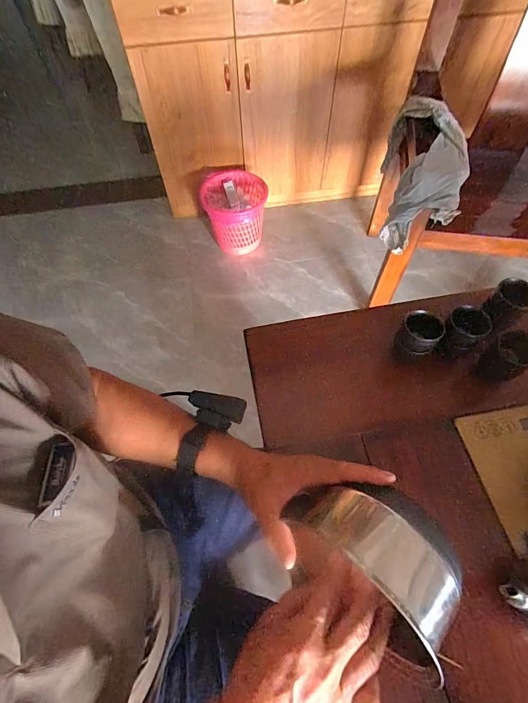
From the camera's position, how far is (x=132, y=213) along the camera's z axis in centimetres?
155.5

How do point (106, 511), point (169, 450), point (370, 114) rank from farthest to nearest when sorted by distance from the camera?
1. point (370, 114)
2. point (169, 450)
3. point (106, 511)

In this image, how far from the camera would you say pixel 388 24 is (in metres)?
1.282

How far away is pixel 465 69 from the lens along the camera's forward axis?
1327mm

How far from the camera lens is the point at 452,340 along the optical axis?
0.488 meters

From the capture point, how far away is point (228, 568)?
576 mm

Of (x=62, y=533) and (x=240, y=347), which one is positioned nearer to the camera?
(x=62, y=533)

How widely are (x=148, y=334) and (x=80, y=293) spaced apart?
13.63 inches

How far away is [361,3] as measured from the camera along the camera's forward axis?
1.260 m

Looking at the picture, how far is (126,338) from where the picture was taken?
131.9 cm

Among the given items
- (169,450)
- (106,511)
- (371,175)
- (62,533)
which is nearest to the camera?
(62,533)

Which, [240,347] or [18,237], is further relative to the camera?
[18,237]

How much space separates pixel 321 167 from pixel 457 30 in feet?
2.046

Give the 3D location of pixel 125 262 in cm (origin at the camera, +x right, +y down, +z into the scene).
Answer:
(-60.4, -38.8, 152.3)

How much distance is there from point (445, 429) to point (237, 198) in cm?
131.9

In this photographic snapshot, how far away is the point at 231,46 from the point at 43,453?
1401 mm

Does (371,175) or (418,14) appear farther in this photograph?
(371,175)

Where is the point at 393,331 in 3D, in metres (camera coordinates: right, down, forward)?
(0.196, -0.029, 0.528)

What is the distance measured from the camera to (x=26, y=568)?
25.0 centimetres

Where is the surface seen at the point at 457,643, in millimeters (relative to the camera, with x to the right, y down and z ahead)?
(220, 333, 390)

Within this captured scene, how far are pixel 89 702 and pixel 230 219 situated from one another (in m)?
1.338

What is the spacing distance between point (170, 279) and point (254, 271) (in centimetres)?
35.6

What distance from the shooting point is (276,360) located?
21.43 inches
